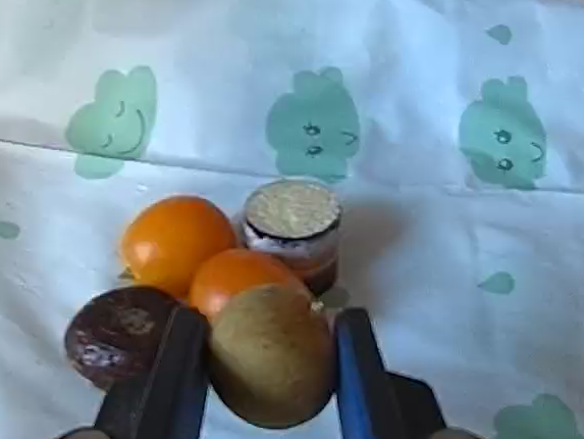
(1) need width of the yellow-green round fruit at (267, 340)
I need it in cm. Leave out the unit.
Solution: 2
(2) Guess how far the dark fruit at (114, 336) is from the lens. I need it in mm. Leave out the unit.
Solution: 174
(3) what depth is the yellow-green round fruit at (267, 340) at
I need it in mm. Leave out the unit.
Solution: 106
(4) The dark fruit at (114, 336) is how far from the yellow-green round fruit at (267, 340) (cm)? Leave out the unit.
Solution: 8
